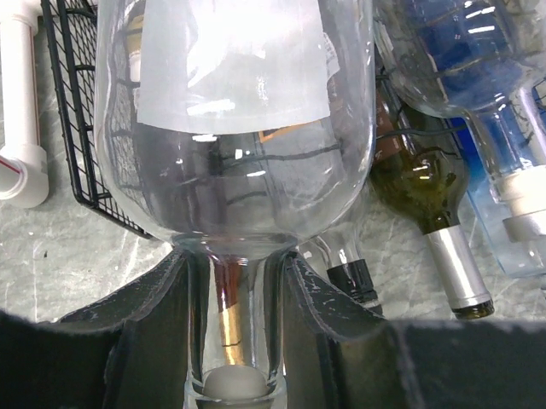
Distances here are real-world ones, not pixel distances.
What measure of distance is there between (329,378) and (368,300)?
0.210m

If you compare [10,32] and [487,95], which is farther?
[10,32]

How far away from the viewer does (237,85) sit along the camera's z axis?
10.5 cm

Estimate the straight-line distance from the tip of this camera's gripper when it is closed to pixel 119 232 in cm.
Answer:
20.2

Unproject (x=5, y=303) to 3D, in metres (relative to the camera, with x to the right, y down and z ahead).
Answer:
(-0.218, 0.081, 0.287)

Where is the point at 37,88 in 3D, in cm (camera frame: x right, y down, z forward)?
(-21.8, -10.8, 33.0)

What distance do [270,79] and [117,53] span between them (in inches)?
1.83

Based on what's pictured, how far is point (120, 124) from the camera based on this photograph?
0.110 metres

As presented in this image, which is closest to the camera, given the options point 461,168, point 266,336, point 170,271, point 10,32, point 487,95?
point 170,271

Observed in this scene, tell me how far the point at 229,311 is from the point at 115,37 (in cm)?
9.4

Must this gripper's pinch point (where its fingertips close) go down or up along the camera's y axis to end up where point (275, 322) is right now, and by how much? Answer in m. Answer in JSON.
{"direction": "down", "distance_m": 0.023}

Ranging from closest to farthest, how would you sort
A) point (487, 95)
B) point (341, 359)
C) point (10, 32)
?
point (341, 359) → point (487, 95) → point (10, 32)

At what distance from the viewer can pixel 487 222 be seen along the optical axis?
1.037 ft

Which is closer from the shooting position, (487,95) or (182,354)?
(182,354)

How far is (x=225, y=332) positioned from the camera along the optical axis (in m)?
0.125

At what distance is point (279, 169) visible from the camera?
0.368 ft

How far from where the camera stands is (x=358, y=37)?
0.128 meters

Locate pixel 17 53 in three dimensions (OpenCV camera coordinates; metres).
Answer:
(-0.224, -0.133, 0.309)

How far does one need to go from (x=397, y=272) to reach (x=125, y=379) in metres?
0.310

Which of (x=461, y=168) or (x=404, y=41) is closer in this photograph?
(x=404, y=41)

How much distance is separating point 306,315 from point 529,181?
0.539 feet

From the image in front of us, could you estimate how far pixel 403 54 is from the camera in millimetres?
208

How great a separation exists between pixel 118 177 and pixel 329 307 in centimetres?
7.5

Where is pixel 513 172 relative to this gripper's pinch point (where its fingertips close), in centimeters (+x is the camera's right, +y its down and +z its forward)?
(13.5, -3.5, 4.3)

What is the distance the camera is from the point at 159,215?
0.369 feet

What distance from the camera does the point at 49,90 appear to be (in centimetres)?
33.2

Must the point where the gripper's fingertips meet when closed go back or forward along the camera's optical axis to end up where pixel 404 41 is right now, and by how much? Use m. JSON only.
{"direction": "forward", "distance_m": 0.056}
